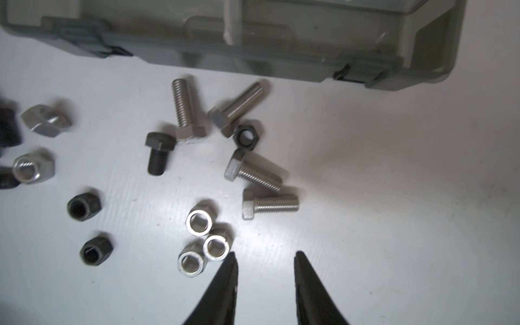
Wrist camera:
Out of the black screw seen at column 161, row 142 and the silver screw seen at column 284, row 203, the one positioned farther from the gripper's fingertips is the black screw.
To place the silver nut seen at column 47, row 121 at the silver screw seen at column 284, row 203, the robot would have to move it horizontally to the right in the image.
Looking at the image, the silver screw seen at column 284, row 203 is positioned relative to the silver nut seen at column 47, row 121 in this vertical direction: down.
